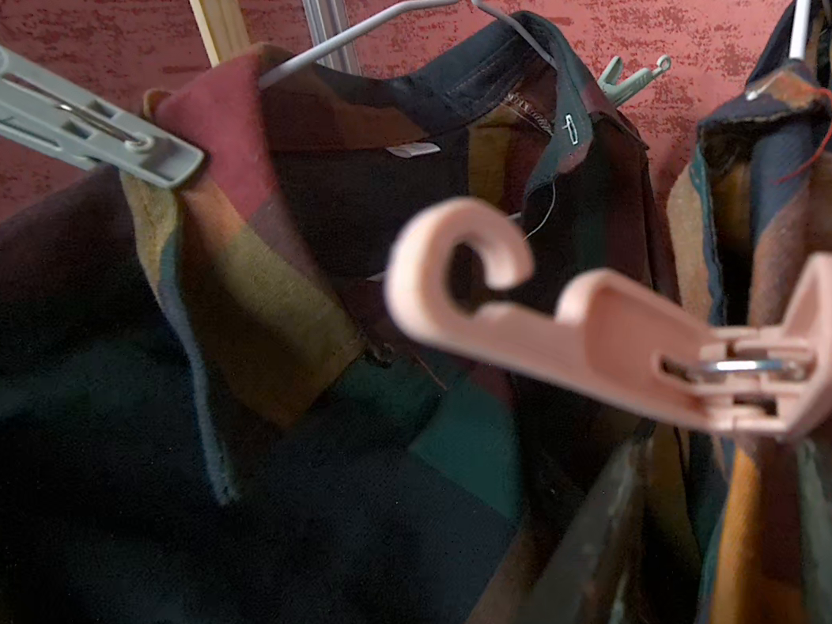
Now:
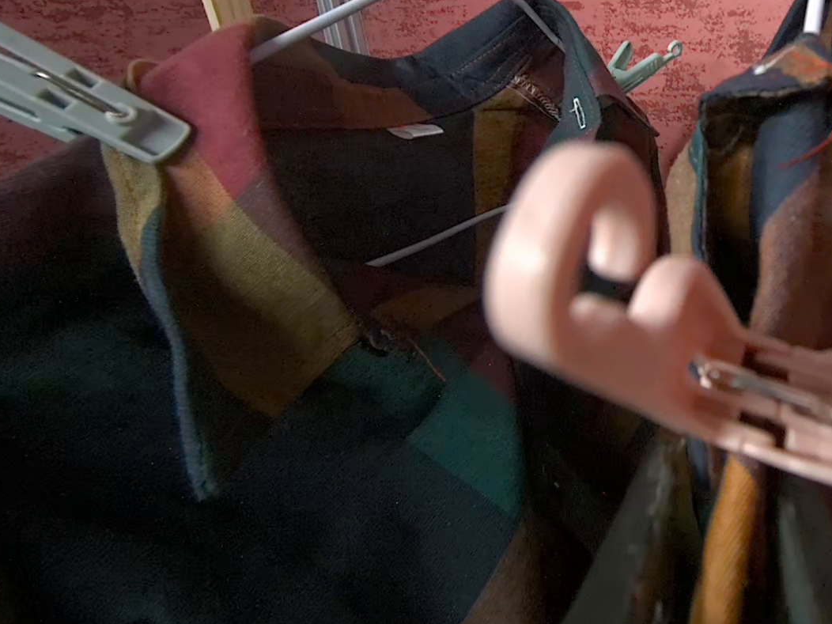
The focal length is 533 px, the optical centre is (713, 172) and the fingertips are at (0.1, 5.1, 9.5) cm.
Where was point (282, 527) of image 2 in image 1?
[293, 533]
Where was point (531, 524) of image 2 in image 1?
[529, 529]
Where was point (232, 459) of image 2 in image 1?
[250, 466]
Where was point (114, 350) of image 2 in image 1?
[131, 367]
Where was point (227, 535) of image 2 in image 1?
[241, 542]
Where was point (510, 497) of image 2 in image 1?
[508, 503]
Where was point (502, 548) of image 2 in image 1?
[502, 551]
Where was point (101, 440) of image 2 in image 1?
[120, 453]
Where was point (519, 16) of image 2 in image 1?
[512, 36]
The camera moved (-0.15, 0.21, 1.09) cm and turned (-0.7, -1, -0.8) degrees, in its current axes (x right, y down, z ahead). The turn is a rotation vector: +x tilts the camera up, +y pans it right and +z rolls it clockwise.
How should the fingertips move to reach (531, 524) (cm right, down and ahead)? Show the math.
Match in image 1: (529, 529)
Lens distortion: small, but non-square pixels can throw off triangulation
Estimated depth ≈ 22.2 cm
Right of the camera ≈ -7.6 cm
Down from the camera ≈ 13.7 cm
Offset = (right, down, depth) − fingertips = (-7.6, 13.7, 22.2) − (0.1, 5.1, 9.5) = (-7.7, 8.6, 12.7) cm
Between the fingers? no
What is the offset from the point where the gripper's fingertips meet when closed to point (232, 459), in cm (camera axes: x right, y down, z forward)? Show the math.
Match in image 1: (250, 466)
Lens distortion: small
With the camera's turn undone = (250, 466) rotated by (0.7, 1, 0.8) degrees = (265, 447)
Parallax in x = 265 − 232 = 33 px
Pixels from centre = 265 − 713 = -448 px
Depth = (focal length × move right − pixels from centre × move ahead) / parallax = (533 × (-0.15) − (-448) × 1.09) / 33 = (-79.95 − (-488.32)) / 33 = 408.37 / 33 = 12.4 cm
Right of the camera ≈ -11.2 cm
Down from the camera ≈ 6.2 cm
Offset = (right, down, depth) − fingertips = (-11.2, 6.2, 12.4) − (0.1, 5.1, 9.5) = (-11.3, 1.1, 2.9) cm
Between the fingers? no
